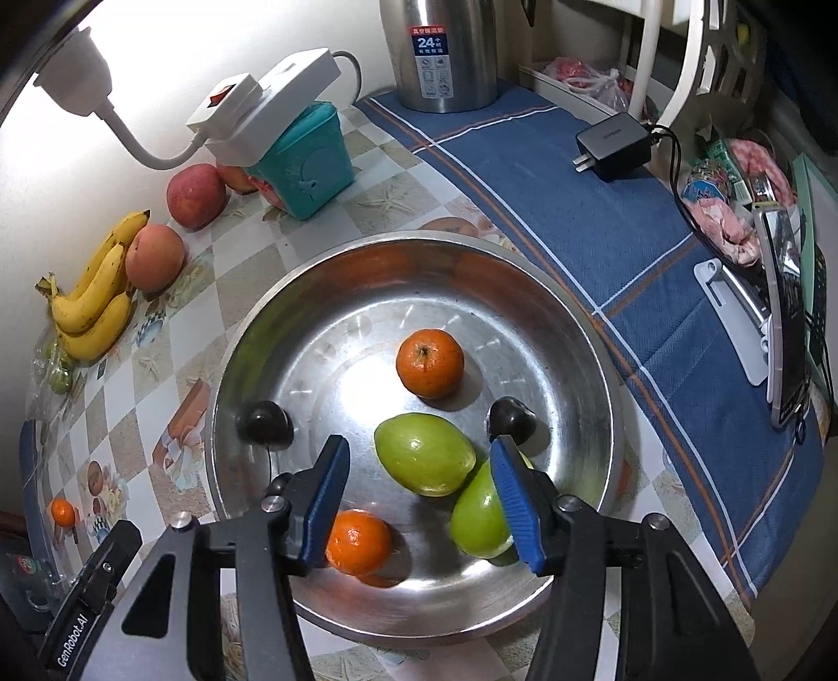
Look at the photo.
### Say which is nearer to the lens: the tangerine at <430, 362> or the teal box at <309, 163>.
The tangerine.

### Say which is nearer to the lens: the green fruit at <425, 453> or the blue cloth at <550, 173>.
The green fruit.

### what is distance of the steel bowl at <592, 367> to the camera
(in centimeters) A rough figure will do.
15 centimeters.

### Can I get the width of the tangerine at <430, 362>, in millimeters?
36 millimeters.

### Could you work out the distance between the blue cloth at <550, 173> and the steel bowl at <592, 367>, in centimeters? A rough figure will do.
19 centimeters.

